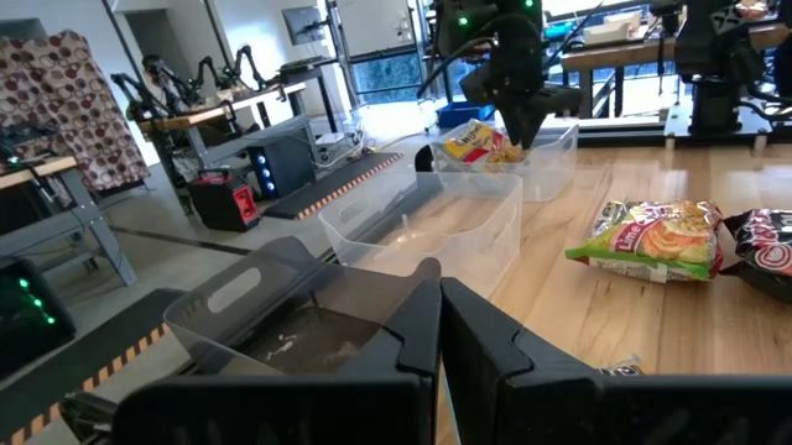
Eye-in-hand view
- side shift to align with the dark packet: 0.273 m right
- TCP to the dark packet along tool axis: 0.196 m
